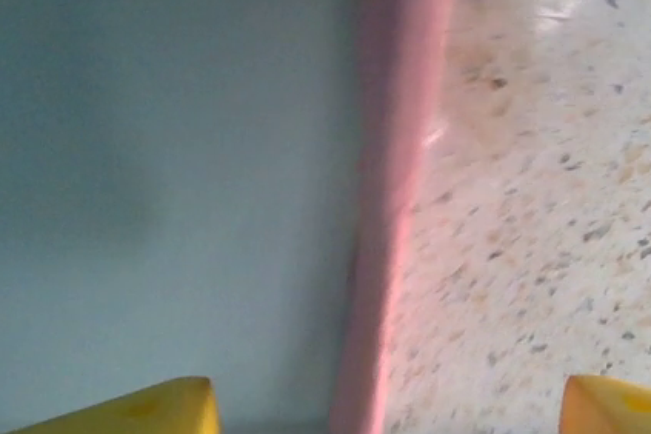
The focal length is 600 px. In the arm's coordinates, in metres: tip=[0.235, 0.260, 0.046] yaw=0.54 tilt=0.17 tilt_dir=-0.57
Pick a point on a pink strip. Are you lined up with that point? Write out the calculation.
Pink strip: pixel (407, 0)
Spot straight below the gripper: (375, 257)
Gap right in the picture ≈ 0.006 m
Gap up in the picture ≈ 0.052 m
Picture right, in the arm's axes = (cos(yaw), sin(yaw)) = (cos(0.54), sin(0.54)) = (0.858, 0.514)
Picture up, in the arm's axes = (-sin(yaw), cos(yaw)) = (-0.514, 0.858)
Move = gap right × picture right + gap up × picture up = 0.006 × (0.858, 0.514) + 0.052 × (-0.514, 0.858) = (-0.022, 0.048) m
Target = tip + move = (0.235, 0.260) + (-0.022, 0.048) = (0.213, 0.308) m
Length of the move = √((-0.022)² + 0.048²) = 0.053 m
Lined up (within 0.02 m)? 0.053 ≥ 0.02, so no
